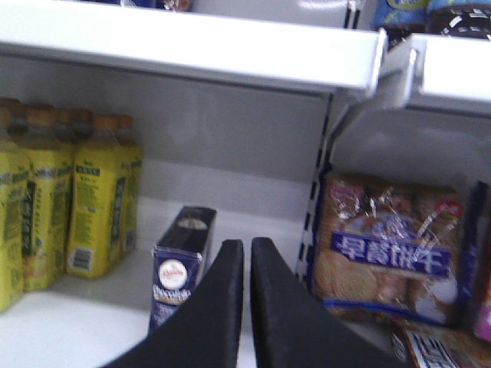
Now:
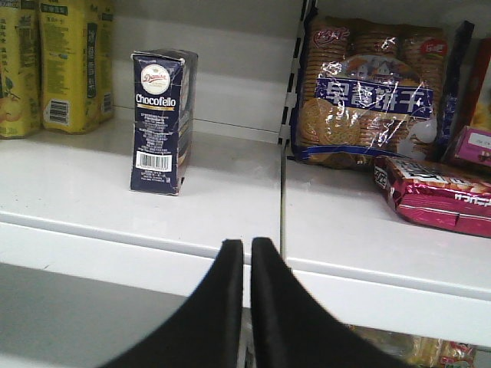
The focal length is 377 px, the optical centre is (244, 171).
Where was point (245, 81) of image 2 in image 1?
[263, 219]
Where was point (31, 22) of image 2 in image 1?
[66, 185]
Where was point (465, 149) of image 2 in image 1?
[484, 329]
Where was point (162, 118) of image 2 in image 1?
hidden
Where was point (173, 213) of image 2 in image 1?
out of view
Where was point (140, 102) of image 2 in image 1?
[156, 294]
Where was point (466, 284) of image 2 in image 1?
out of view
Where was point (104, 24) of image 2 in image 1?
[133, 172]
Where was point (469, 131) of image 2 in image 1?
[487, 309]
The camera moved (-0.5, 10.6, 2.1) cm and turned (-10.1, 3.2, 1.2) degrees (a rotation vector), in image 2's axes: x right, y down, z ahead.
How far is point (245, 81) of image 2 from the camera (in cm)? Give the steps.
Same point in image 1: (263, 219)
Lens distortion: small
Corrected for the turn = (263, 219) rotated by (10.1, -3.2, -1.2) degrees = (242, 152)
Shift in y = 152 - 81 = 71 px
Pixels from centre = 152 - 171 = -19 px
Depth = (focal length * move down - pixels from centre * move ahead) / shift = (377 * 10.6 - (-19) * 2.1) / 71 = (3996.2 - (-39.9)) / 71 = 4036.1 / 71 = 56.8 cm
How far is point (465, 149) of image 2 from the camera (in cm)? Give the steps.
Same point in image 1: (484, 329)
Lens distortion: small
Corrected for the turn = (484, 329) rotated by (10.1, -3.2, -1.2) degrees = (446, 248)
Shift in y = 248 - 149 = 99 px
Pixels from centre = 248 - 171 = 77 px
Depth = (focal length * move down - pixels from centre * move ahead) / shift = (377 * 10.6 - 77 * 2.1) / 99 = (3996.2 - 161.7) / 99 = 3834.5 / 99 = 38.7 cm
